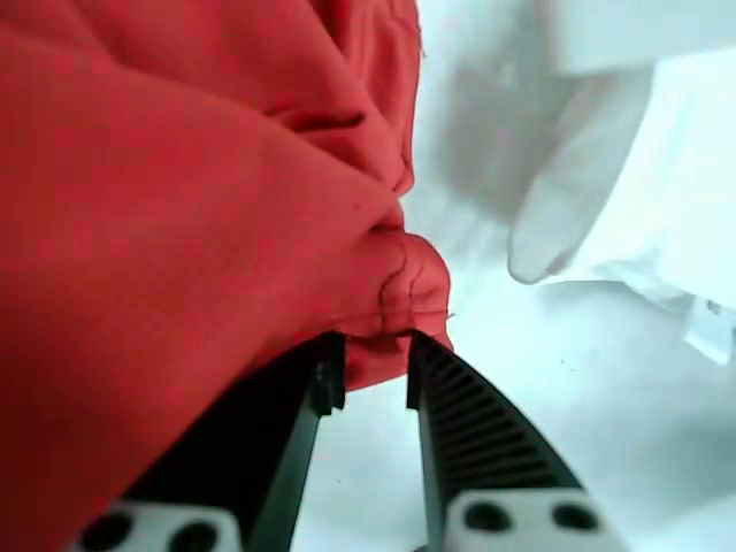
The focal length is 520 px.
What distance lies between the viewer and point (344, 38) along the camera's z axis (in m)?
0.10

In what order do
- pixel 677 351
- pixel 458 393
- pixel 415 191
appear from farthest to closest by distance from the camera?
pixel 677 351 → pixel 415 191 → pixel 458 393

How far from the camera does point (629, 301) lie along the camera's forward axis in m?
0.17

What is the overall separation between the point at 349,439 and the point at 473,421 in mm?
112

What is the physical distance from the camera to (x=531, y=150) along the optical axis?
0.459 ft

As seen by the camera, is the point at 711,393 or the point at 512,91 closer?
the point at 512,91

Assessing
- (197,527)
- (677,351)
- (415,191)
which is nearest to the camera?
(197,527)

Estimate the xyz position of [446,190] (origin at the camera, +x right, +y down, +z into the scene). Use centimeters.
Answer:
(2.2, -2.4, 14.5)

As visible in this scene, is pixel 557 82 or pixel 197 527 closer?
pixel 197 527

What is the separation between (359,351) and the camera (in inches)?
5.64

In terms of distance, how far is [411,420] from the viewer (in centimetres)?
19.7

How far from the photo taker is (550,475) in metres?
0.08

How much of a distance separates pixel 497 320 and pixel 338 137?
0.09 metres

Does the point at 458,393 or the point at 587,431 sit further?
the point at 587,431

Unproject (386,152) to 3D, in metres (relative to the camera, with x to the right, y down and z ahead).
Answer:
(0.004, -0.028, 0.118)

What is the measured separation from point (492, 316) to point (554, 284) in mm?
22

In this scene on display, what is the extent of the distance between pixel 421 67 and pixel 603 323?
0.11 metres

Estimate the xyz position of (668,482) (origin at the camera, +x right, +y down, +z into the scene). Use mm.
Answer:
(133, 91, 230)

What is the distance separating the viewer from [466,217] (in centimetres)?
15.0

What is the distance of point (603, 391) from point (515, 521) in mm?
140

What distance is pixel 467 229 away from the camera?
15.2 cm

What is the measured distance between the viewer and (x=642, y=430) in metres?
0.21

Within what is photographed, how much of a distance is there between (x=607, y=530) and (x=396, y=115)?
9.1 centimetres
